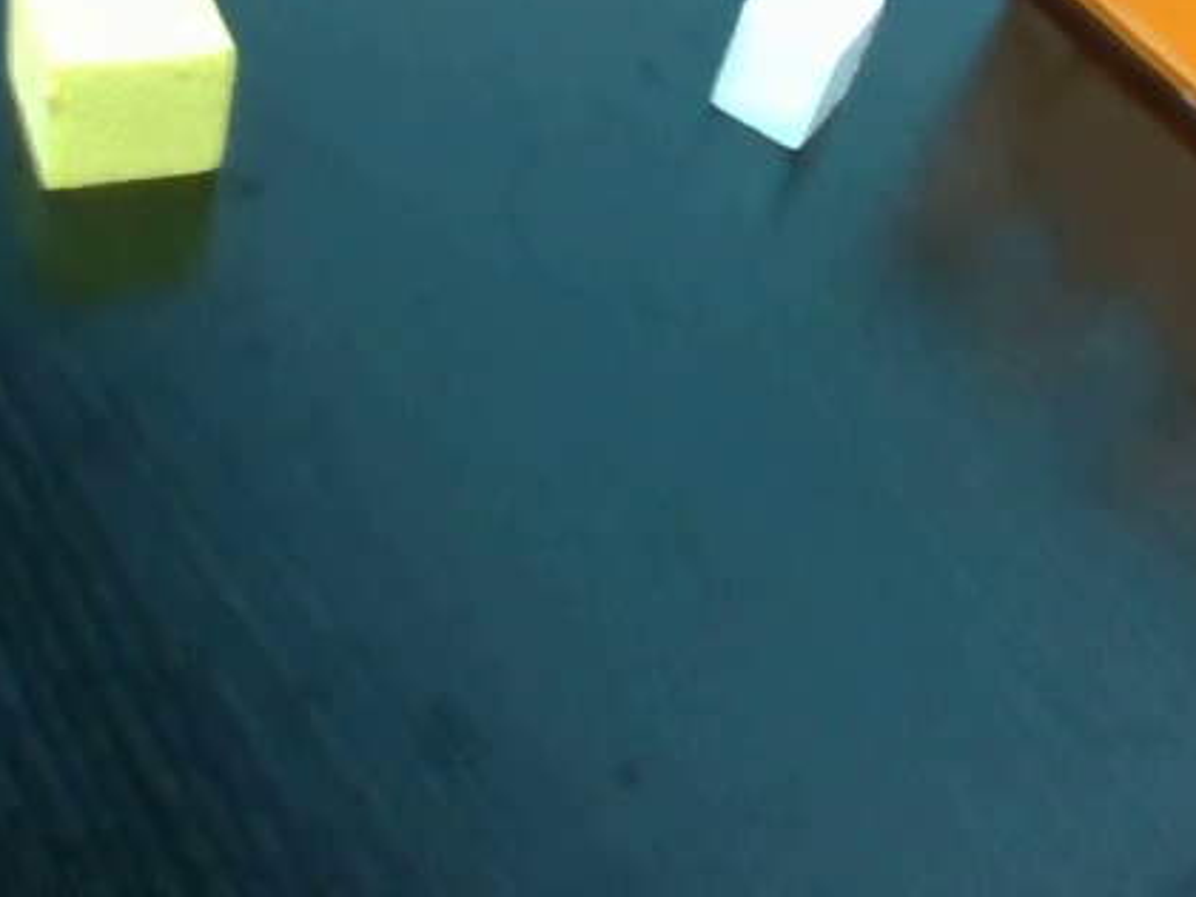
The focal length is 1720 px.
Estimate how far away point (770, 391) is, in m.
0.395
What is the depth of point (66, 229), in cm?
35.6
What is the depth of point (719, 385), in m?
0.391
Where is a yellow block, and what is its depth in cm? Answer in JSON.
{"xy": [118, 41], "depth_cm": 35.1}
